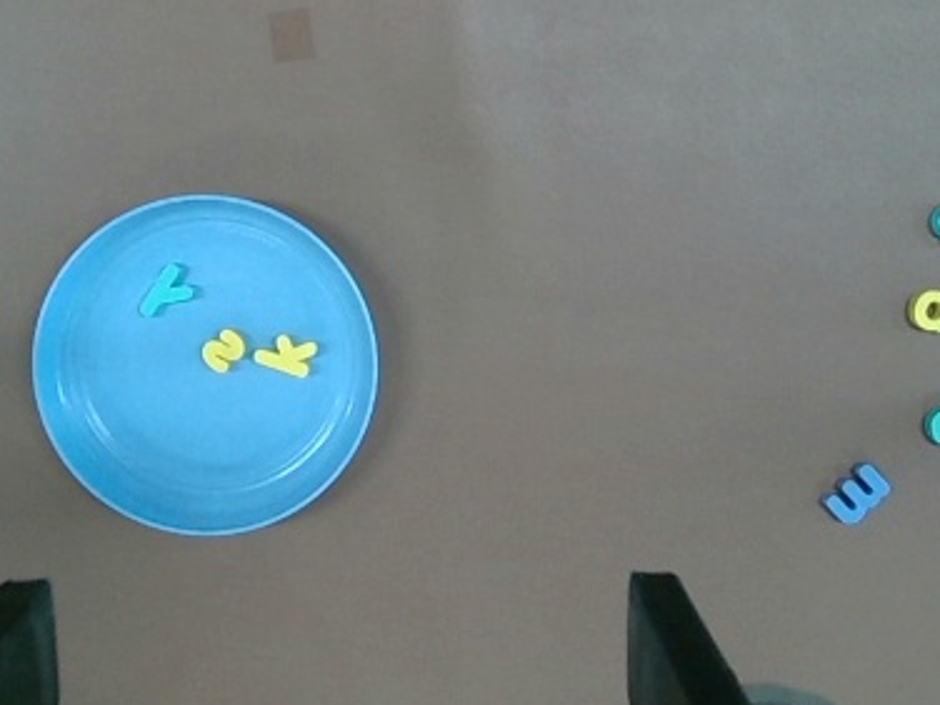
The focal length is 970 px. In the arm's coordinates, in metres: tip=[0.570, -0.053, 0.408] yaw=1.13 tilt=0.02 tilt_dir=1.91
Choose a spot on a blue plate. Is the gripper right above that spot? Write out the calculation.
Blue plate: pixel (196, 436)
Going straight down, the gripper lands at: (382, 281)
Error right in the image ≈ -0.113 m
Error up in the image ≈ -0.090 m
Image right, in the arm's axes = (cos(yaw), sin(yaw)) = (cos(1.13), sin(1.13)) = (0.427, 0.904)
Image up, in the arm's axes = (-sin(yaw), cos(yaw)) = (-0.904, 0.427)
Move = error right * image right + error up * image up = -0.113 * (0.427, 0.904) + (-0.090) * (-0.904, 0.427) = (0.033, -0.141) m
New position = tip + move = (0.570, -0.053) + (0.033, -0.141) = (0.603, -0.194) m
Distance to move = sqrt(0.033^2 + (-0.141)^2) = 0.145 m
Lined up (within 0.02 m)? 0.145 >= 0.02, so no
